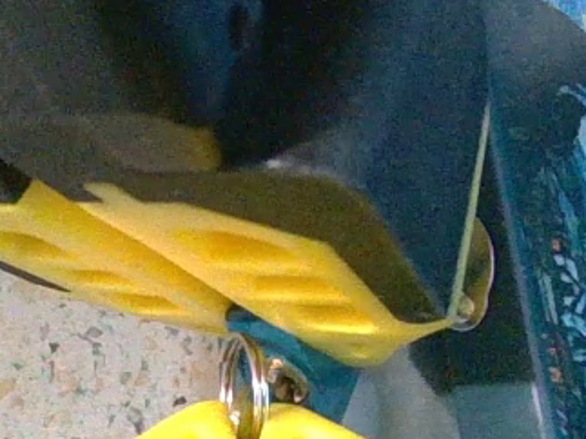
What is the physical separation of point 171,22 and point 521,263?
0.096 meters

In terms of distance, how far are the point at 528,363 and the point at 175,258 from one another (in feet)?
0.216

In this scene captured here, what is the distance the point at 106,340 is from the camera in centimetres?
15.3

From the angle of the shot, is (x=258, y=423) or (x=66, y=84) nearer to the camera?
(x=66, y=84)

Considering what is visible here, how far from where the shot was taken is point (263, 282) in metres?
0.074

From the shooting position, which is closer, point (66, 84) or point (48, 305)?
point (66, 84)

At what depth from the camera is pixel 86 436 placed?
0.144m

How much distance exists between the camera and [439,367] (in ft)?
0.386

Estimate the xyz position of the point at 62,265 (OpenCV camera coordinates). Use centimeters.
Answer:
(-2.6, 0.5, 7.9)

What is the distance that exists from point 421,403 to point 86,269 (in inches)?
2.44

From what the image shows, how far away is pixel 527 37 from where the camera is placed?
0.154 metres

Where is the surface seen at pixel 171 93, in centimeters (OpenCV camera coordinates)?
(-0.7, -0.7, 3.9)

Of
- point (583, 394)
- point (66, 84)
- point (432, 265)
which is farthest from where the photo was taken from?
point (583, 394)

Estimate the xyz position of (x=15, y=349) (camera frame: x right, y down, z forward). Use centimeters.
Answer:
(-5.5, 2.6, 13.9)

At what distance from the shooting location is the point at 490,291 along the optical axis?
117 mm

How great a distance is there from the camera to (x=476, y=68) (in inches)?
3.06

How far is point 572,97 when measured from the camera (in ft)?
0.530

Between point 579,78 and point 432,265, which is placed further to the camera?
point 579,78

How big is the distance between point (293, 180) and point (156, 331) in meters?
0.124

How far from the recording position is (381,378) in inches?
4.68

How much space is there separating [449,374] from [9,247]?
7.2cm

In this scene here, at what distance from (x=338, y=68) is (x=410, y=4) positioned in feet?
0.038

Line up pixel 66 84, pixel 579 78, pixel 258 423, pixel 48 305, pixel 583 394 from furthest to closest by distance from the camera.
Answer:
pixel 579 78, pixel 48 305, pixel 583 394, pixel 258 423, pixel 66 84
